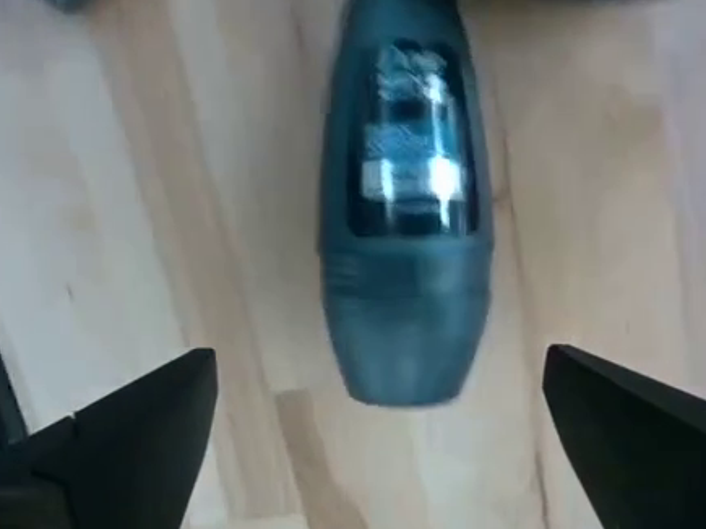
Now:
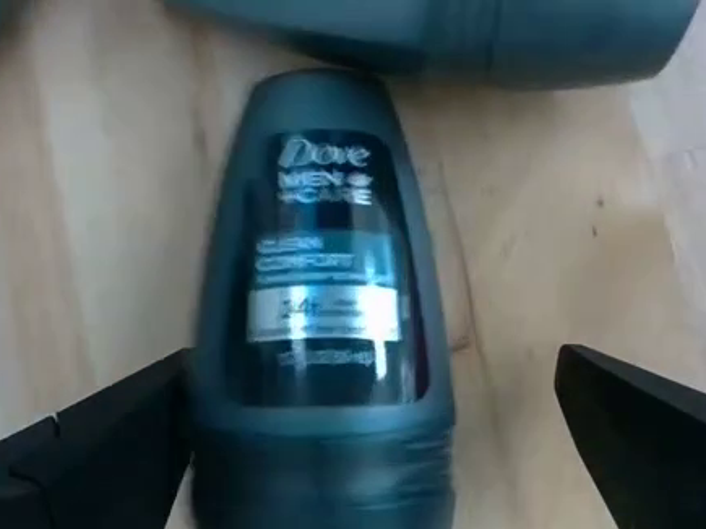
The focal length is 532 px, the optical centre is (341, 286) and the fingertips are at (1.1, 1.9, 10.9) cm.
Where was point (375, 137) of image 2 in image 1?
[446, 44]
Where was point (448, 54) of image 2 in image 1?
out of view
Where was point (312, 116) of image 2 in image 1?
[400, 25]
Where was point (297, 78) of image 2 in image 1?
out of view
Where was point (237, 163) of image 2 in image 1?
[345, 63]
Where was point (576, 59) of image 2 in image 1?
out of view
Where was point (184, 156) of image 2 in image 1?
[286, 43]
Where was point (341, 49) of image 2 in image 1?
out of view
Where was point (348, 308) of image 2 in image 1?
[424, 174]
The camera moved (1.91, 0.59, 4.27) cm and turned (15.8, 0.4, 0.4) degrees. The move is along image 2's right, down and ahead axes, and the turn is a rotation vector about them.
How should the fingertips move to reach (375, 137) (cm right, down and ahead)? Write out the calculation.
Same point in image 1: (446, 44)
Lens distortion: small
Without the rotation = (446, 44) rotated by (-15.8, -0.4, -0.4) degrees = (433, 205)
Parallax in y = 205 - 137 = 68 px
Pixels from centre = 205 - 286 = -81 px
Depth = (focal length * move down - pixels from centre * move ahead) / parallax = (532 * 0.59 - (-81) * 4.27) / 68 = (313.88 - (-345.87)) / 68 = 659.75 / 68 = 9.7 cm
Right of the camera = (x - centre x) * depth / focal length = (375 - 341) * 9.7 / 532 = 0.6 cm
Down from the camera = (y - centre y) * depth / focal length = (137 - 286) * 9.7 / 532 = -2.7 cm
Offset = (right, down, depth) - fingertips = (0.6, -2.7, 9.7) - (1.1, 1.9, 10.9) = (-0.5, -4.6, -1.2) cm
If I closed now, would that point be between the fingertips? no
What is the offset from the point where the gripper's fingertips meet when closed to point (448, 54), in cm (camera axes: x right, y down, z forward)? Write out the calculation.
Same point in image 1: out of view, so can't triangulate
Depth: about 9.2 cm
Right of the camera = (x - centre x) * depth / focal length = (448 - 341) * 9.2 / 532 = 1.9 cm
Down from the camera = (y - centre y) * depth / focal length = (54 - 286) * 9.2 / 532 = -4.0 cm
Offset = (right, down, depth) - fingertips = (1.9, -4.0, 9.2) - (1.1, 1.9, 10.9) = (0.8, -5.9, -1.7) cm
If I closed now, would that point be between the fingertips? no
